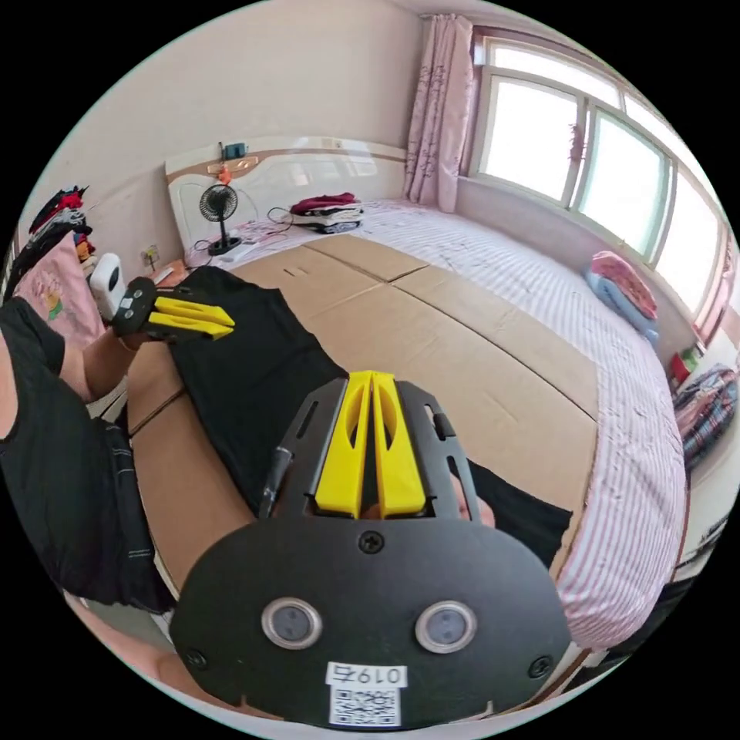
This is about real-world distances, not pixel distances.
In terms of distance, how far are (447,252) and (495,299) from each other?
0.552 metres

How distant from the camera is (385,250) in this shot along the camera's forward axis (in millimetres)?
931

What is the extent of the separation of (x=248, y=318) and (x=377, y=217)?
4.918ft

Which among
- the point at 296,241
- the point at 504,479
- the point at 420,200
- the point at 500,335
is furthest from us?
the point at 420,200

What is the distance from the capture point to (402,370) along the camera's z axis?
1.498ft

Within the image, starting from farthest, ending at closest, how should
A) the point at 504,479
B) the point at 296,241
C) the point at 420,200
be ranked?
the point at 420,200 > the point at 296,241 > the point at 504,479

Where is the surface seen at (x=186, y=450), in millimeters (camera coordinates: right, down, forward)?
(-350, 145, 302)

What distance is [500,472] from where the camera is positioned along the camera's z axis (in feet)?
1.042

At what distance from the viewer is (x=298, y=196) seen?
1361 mm

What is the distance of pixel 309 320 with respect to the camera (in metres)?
0.548

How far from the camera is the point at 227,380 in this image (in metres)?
0.394

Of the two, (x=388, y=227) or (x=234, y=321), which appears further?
(x=388, y=227)

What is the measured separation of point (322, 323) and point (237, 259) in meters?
0.761

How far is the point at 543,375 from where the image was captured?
0.479 meters

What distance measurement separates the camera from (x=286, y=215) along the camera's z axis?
3.957 feet

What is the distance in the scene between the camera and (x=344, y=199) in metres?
1.081

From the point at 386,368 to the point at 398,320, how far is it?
18.3 cm

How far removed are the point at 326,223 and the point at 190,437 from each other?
1.286m

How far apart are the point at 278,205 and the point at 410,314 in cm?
160.3

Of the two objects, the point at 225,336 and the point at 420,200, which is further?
the point at 420,200

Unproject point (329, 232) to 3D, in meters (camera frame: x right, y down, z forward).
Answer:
(-0.255, -0.859, 1.140)

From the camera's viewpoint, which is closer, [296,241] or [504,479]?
[504,479]

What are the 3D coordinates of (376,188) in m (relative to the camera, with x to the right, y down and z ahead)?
(0.055, -2.017, 1.851)
